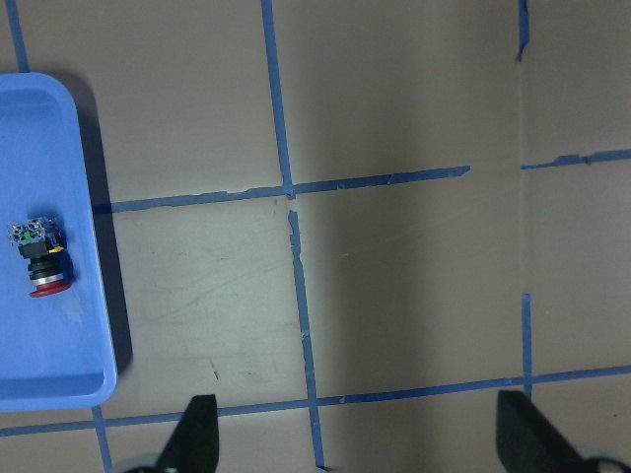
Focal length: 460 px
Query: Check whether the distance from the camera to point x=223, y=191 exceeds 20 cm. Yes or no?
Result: yes
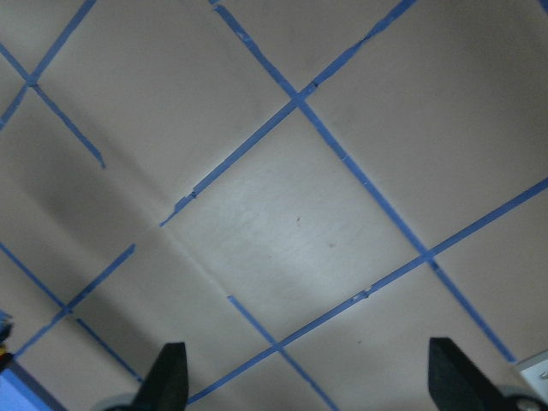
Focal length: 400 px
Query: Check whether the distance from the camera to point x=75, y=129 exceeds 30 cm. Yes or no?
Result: yes
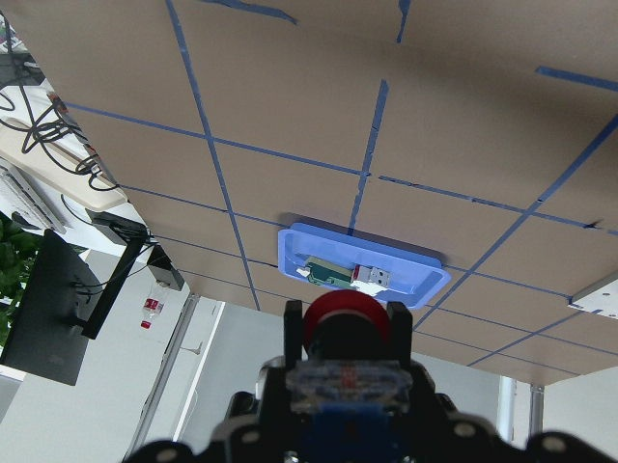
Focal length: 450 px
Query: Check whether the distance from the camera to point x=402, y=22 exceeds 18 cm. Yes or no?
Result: yes
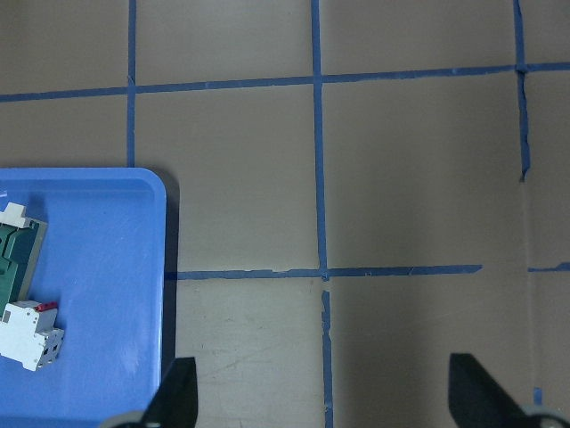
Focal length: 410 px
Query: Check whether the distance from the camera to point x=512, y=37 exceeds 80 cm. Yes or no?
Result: no
